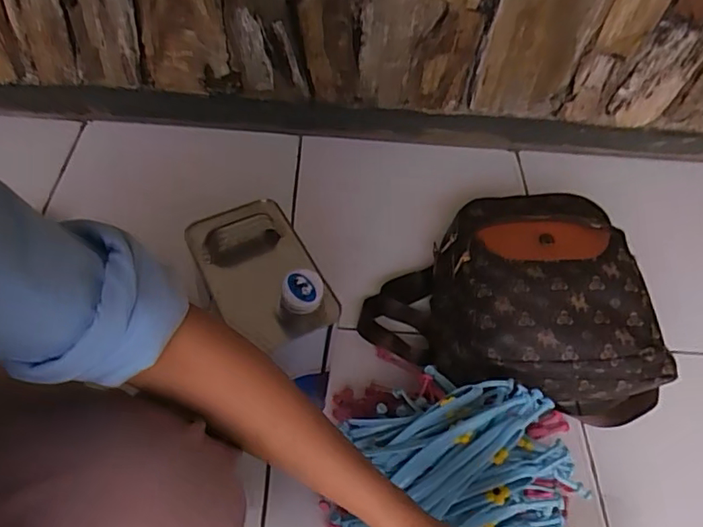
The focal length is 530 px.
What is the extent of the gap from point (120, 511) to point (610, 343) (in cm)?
54.4

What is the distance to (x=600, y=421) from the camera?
696 mm

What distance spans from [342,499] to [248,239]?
271 mm

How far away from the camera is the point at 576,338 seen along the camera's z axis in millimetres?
620

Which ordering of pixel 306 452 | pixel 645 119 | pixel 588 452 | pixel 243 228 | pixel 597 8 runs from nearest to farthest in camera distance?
1. pixel 306 452
2. pixel 243 228
3. pixel 588 452
4. pixel 597 8
5. pixel 645 119

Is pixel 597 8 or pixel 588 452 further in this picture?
pixel 597 8

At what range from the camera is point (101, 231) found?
272 mm

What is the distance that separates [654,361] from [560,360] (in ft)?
0.321

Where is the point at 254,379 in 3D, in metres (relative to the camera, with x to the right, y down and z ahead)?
(-0.059, 0.070, 0.316)

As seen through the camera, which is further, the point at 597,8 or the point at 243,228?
the point at 597,8

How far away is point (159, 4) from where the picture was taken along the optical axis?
77.2cm

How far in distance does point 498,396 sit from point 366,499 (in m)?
0.295

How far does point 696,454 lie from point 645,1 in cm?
62.5

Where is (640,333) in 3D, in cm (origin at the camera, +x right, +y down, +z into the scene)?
(32.2, 7.9, 62.4)

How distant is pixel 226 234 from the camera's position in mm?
523

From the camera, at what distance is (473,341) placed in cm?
64.2

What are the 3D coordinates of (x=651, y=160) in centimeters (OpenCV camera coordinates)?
(52.8, -18.1, 98.8)

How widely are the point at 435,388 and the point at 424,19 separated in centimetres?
54.4

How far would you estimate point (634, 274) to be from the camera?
0.652 m

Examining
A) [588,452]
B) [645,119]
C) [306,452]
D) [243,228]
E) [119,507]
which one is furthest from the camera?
[645,119]

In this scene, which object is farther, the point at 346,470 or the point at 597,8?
the point at 597,8

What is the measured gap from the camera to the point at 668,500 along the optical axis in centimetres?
67.4

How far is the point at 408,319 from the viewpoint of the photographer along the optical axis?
75.3 cm
